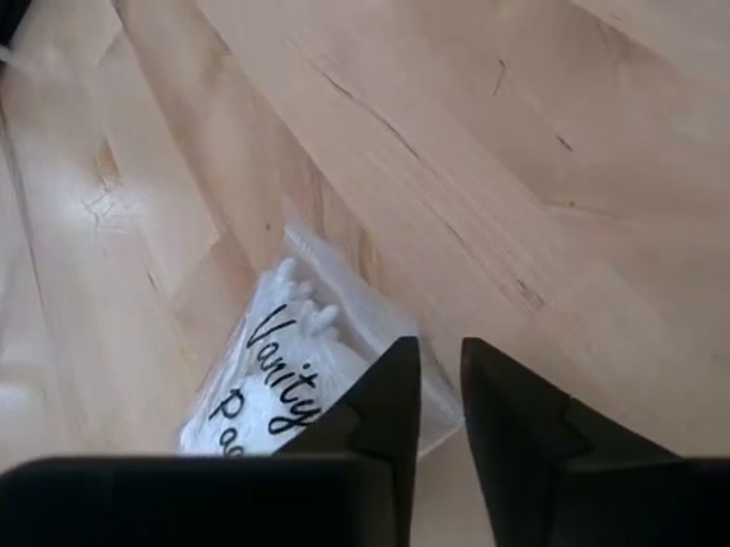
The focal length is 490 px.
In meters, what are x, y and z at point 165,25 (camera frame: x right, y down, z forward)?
(-0.111, -0.139, 0.282)

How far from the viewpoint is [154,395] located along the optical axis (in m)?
0.216

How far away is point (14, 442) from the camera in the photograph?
28.0 cm

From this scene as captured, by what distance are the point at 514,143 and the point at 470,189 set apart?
18 millimetres

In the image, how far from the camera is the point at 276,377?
0.138 metres

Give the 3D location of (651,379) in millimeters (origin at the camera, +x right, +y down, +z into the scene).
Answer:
(66, 24, 109)

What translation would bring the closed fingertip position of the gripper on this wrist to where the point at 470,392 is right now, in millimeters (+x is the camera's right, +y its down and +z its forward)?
(3, 2, -18)

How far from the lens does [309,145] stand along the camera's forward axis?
0.193m

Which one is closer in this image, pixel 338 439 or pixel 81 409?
pixel 338 439

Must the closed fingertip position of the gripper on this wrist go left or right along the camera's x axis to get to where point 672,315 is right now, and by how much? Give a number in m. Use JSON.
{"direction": "right", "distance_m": 0.054}

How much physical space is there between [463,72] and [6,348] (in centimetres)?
31.2

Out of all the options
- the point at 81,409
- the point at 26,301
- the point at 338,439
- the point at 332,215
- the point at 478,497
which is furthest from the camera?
the point at 26,301

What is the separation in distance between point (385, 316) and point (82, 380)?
0.182 m

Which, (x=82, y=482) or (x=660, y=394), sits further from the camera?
(x=660, y=394)

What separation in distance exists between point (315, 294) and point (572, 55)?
103 millimetres

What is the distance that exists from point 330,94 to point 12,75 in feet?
1.174

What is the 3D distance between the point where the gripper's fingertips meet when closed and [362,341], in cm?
3.6

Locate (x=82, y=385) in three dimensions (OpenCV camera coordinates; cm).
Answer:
(-14.0, 5.6, 25.2)

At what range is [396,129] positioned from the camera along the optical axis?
6.65 inches

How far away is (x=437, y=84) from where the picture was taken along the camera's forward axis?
0.163 metres

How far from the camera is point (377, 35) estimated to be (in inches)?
7.22

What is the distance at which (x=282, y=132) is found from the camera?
20.3cm

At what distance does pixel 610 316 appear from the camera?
117 millimetres

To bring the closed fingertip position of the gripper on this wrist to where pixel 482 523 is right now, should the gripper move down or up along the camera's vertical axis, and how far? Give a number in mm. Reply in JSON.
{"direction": "down", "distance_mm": 45}

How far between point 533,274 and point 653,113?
0.167 ft

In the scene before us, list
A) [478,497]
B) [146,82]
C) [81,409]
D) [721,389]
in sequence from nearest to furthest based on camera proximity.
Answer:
[721,389], [478,497], [81,409], [146,82]
